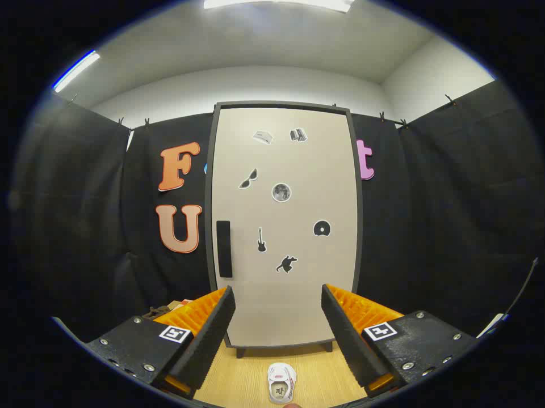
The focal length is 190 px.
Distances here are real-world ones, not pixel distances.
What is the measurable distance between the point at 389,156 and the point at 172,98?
1740mm

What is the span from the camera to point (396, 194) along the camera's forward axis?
3.309 ft

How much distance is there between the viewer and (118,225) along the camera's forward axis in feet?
2.930

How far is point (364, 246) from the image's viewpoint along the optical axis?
1.016 meters

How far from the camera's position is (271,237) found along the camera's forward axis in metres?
0.405

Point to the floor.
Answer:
[243, 379]

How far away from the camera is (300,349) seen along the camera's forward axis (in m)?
0.451

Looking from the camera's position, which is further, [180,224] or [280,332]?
[180,224]

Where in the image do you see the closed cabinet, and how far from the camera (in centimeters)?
(285, 226), 40.8 centimeters

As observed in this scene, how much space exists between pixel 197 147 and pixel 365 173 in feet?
3.501

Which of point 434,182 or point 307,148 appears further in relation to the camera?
point 434,182

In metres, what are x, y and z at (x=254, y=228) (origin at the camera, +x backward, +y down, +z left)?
(-0.403, 0.060, 0.041)

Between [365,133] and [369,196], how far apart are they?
529 mm

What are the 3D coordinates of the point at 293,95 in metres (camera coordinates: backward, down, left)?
(-1.172, -0.944, -0.154)

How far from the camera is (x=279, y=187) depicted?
0.412 m

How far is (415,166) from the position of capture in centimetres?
87.4

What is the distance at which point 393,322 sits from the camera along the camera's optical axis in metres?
0.063

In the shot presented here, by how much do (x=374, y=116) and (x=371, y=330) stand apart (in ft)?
5.313

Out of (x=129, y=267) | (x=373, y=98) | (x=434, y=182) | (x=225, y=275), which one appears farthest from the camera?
(x=373, y=98)
